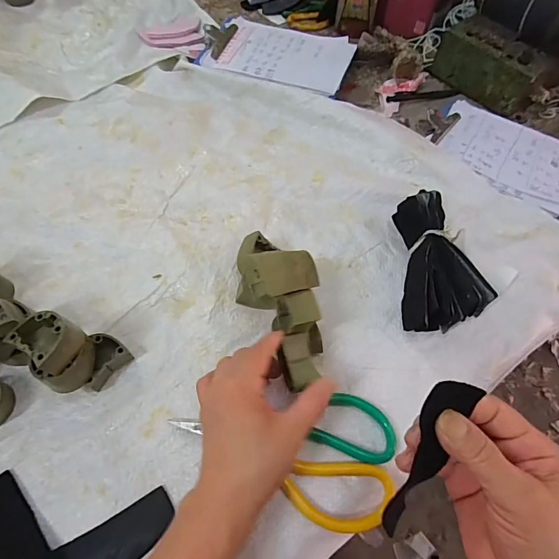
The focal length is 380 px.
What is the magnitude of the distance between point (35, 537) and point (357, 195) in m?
0.450

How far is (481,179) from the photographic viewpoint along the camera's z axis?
492mm

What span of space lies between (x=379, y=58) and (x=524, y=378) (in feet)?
3.079

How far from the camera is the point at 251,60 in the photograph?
0.576 metres

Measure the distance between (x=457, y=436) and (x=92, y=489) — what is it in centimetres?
28.5

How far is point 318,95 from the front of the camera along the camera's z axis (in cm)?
53.1

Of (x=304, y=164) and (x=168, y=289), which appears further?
(x=304, y=164)

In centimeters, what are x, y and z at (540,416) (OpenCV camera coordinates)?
(70.4, 37.0, 103.7)

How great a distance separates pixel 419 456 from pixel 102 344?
283 millimetres

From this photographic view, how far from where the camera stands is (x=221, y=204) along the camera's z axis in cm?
46.3

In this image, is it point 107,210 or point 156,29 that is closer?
point 107,210

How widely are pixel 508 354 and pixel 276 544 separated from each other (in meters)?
0.282

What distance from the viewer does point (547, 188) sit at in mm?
490

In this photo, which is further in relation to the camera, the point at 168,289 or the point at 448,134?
the point at 448,134

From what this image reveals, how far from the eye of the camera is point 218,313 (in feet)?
1.296

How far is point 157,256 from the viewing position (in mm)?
420

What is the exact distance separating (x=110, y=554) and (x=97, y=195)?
1.214ft

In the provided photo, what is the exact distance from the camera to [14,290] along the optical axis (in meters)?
0.401

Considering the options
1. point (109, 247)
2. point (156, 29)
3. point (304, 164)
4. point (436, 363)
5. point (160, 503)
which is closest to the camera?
point (160, 503)

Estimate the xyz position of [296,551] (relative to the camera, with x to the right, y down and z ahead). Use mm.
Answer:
(14, 215, 304)

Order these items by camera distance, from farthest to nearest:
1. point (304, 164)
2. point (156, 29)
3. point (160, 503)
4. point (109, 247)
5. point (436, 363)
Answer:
1. point (156, 29)
2. point (304, 164)
3. point (109, 247)
4. point (436, 363)
5. point (160, 503)

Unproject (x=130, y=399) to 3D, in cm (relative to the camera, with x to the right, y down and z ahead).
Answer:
(-13.6, 11.0, 35.3)

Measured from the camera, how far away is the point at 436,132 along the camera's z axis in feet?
1.769
